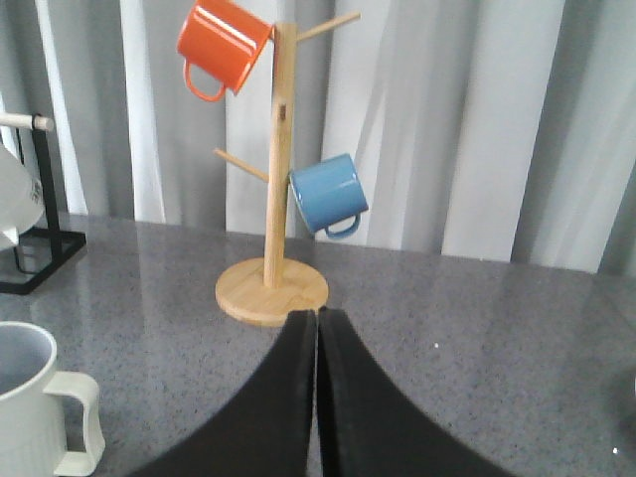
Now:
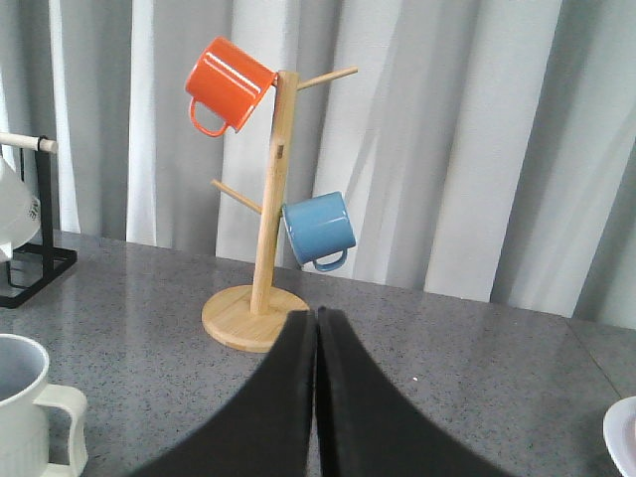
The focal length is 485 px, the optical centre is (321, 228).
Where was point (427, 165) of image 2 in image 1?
[440, 121]
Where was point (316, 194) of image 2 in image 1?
[324, 157]
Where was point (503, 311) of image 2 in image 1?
[525, 270]
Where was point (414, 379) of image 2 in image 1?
[436, 345]
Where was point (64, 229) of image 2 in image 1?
[71, 210]
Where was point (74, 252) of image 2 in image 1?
[82, 234]
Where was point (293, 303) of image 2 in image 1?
[308, 274]
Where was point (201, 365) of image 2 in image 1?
[216, 342]
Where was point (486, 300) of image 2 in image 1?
[507, 260]
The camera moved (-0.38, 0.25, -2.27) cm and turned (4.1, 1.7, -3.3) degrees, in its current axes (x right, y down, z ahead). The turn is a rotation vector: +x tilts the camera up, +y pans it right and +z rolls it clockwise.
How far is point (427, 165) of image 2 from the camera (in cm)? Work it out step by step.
Match in image 1: (440, 121)
Lens distortion: small
With the camera's turn undone = (440, 121) rotated by (-4.1, -1.7, 3.3) degrees = (428, 164)
Disparity in x = 428 - 427 = 1 px, too small to triangulate
Estimated depth: about 67.4 cm
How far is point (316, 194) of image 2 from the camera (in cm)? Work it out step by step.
Match in image 1: (324, 157)
Lens distortion: small
With the camera's turn undone = (324, 157) rotated by (-4.1, -1.7, 3.3) degrees = (313, 192)
Disparity in x = 313 - 316 = -3 px, too small to triangulate
Estimated depth: about 69.1 cm
